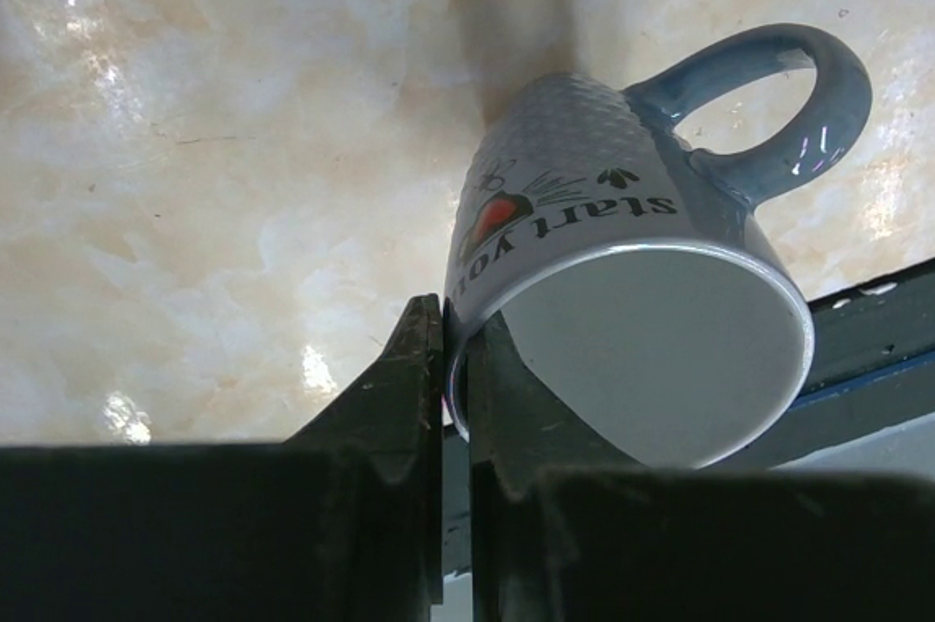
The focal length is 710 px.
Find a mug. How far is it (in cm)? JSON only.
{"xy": [610, 246], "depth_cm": 11.1}
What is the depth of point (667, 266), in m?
0.15
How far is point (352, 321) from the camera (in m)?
0.25
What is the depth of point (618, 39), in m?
0.20
